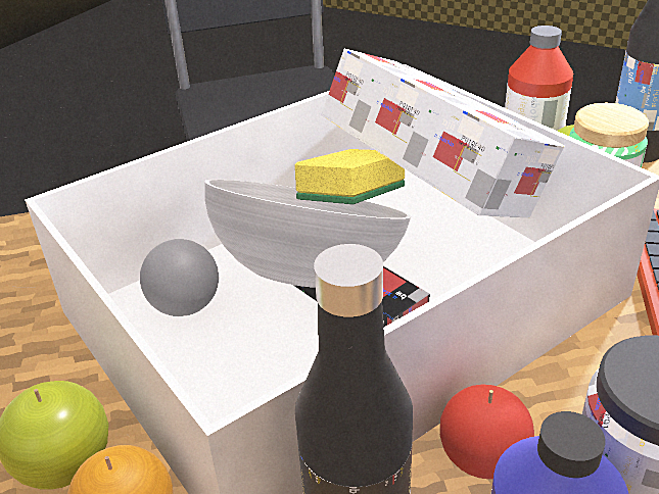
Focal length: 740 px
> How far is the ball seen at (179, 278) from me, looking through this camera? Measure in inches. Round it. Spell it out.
Twenty-four inches.
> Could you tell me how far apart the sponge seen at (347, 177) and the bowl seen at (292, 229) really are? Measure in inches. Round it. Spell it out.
Four inches.
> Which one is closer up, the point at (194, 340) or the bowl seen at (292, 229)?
The bowl seen at (292, 229).
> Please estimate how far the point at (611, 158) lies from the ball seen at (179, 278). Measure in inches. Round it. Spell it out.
Fourteen inches.
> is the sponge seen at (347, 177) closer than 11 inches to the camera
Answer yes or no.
No.
